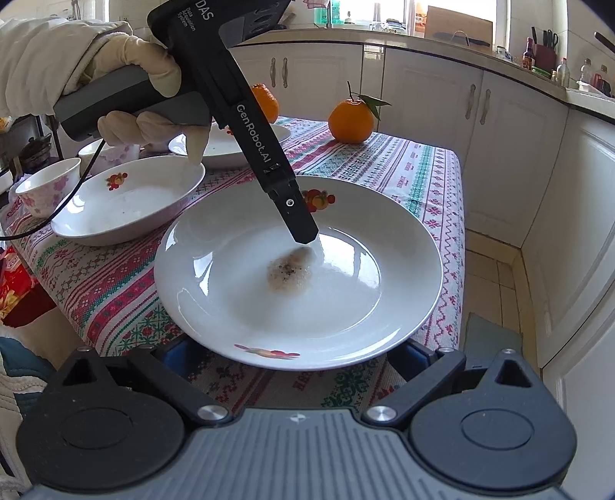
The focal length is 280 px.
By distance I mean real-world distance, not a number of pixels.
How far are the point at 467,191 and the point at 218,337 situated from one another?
118.0 centimetres

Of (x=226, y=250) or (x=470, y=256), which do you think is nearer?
(x=226, y=250)

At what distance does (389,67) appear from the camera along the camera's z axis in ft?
2.789

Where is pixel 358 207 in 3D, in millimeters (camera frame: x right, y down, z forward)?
(45, -42, 206)

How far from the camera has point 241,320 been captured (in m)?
0.150

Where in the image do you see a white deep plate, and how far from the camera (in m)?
(238, 308), 0.157 m

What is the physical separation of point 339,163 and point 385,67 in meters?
0.811

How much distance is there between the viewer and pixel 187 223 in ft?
0.586

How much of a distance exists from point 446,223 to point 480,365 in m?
0.231

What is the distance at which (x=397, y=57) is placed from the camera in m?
0.813

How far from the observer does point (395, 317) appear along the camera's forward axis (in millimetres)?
137

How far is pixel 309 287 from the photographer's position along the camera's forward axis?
0.556ft

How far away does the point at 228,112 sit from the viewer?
5.00 inches

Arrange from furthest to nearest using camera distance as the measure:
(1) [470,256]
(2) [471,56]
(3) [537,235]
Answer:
(1) [470,256] → (3) [537,235] → (2) [471,56]

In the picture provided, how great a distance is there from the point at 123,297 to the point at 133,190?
0.186 metres

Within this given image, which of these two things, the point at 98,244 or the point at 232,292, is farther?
the point at 98,244

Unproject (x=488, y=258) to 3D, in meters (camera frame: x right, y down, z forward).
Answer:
(0.856, -0.025, 1.081)

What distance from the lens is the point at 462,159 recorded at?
930 mm
